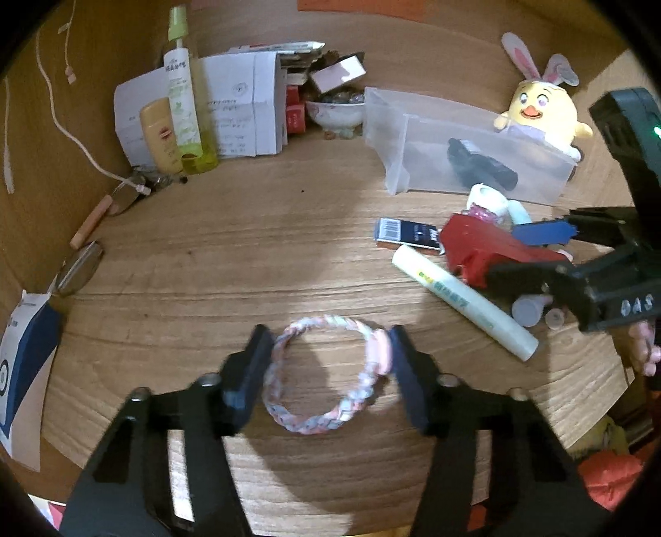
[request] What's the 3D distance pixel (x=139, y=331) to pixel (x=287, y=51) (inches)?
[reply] 11.9 in
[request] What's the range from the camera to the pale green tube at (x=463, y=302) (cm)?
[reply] 13.2 cm
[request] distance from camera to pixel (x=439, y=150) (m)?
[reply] 0.193 m
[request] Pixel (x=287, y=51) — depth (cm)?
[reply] 20.5 cm
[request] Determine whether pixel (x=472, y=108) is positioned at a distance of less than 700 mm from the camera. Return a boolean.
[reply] True
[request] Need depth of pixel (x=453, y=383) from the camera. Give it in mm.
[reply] 71 mm
